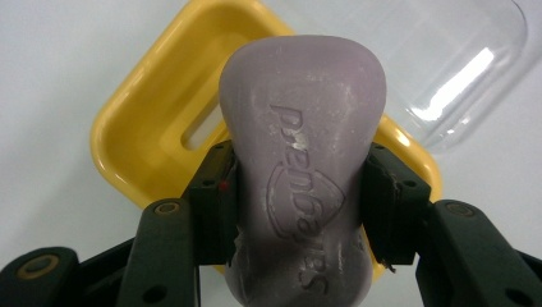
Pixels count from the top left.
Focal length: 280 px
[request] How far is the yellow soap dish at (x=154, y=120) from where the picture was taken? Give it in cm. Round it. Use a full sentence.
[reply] Looking through the camera, the yellow soap dish at (x=154, y=120) is about 13 centimeters away.
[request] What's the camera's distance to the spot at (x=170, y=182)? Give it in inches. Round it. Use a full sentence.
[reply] The spot at (x=170, y=182) is at a depth of 5 inches.
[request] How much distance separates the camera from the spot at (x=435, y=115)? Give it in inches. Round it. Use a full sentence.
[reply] Looking through the camera, the spot at (x=435, y=115) is about 6 inches away.
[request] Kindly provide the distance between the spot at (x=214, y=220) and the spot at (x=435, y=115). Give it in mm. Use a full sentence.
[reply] A string stretched from the spot at (x=214, y=220) to the spot at (x=435, y=115) would measure 129 millimeters.
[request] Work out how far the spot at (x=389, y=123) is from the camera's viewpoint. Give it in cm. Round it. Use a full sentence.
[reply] Relative to the camera, the spot at (x=389, y=123) sits at a depth of 11 centimeters.
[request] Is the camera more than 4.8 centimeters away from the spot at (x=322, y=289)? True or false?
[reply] true
